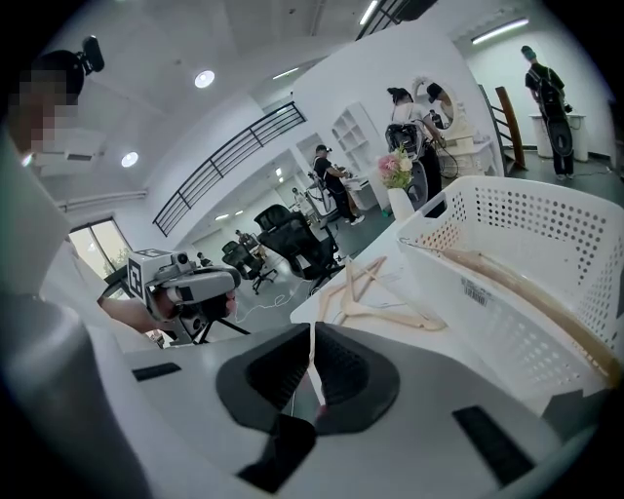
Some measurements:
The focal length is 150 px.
Input: What's the camera's distance to point (206,170)? Report lengths in feet.
Output: Estimated at 11.7 feet.
Input: Is point (208,143) set back farther from the camera than point (253,312)?
Output: Yes
Input: What's the camera depth reading for point (181,215)? Report lengths in feet.
Output: That's 12.5 feet.
